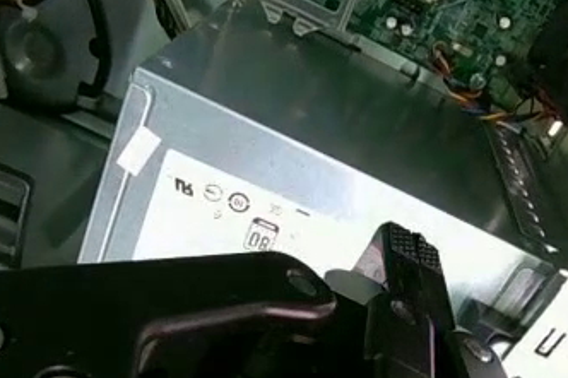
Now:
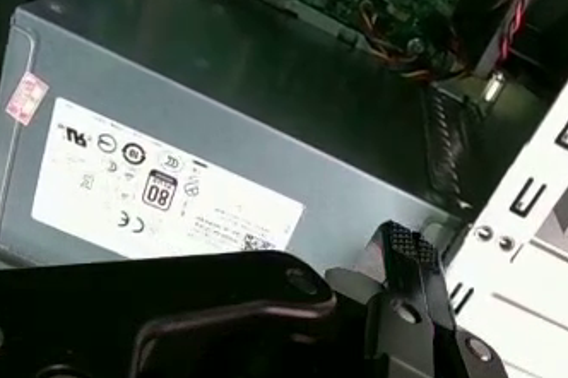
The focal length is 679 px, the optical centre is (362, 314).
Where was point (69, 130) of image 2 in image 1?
[177, 181]
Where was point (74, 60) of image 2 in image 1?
[187, 115]
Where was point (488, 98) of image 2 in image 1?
[552, 134]
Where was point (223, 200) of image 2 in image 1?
[319, 245]
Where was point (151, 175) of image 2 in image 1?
[254, 222]
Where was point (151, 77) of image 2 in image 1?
[261, 131]
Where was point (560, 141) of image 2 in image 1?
out of view
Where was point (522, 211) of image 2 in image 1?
out of view
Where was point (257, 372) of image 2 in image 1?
on the gripper
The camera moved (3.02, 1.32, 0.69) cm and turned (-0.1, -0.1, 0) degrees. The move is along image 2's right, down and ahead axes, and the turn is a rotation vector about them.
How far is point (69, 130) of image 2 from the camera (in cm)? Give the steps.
Match in image 1: (177, 181)
Lens distortion: small
Corrected for the turn = (177, 181) rotated by (0.1, 0.1, 0) degrees = (178, 180)
Disparity in x = 178 - 69 = 109 px
Pixels from centre = 178 - 362 = -184 px
Depth = (focal length · move right - pixels from centre · move ahead) / disparity = (679 · 3.02 - (-184) · 0.69) / 109 = (2050.58 - (-126.96)) / 109 = 2177.54 / 109 = 20.0 cm
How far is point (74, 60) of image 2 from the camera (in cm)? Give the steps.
Match in image 1: (187, 115)
Lens distortion: small
Corrected for the turn = (187, 115) rotated by (0.1, 0.1, 0) degrees = (188, 114)
Disparity in x = 188 - 74 = 114 px
Pixels from centre = 188 - 362 = -174 px
Depth = (focal length · move right - pixels from centre · move ahead) / disparity = (679 · 3.02 - (-174) · 0.69) / 114 = (2050.58 - (-120.06)) / 114 = 2170.64 / 114 = 19.0 cm
